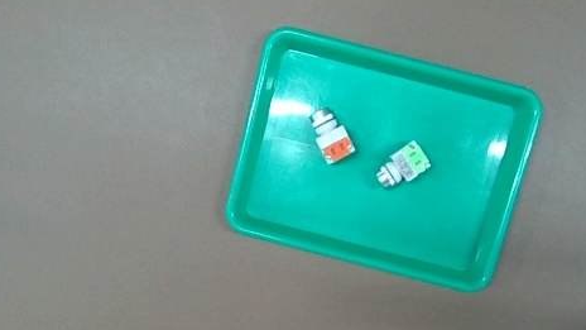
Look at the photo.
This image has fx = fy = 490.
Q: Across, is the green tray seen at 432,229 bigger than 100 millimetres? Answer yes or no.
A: yes
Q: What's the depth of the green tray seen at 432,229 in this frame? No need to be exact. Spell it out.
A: six hundred eighteen millimetres
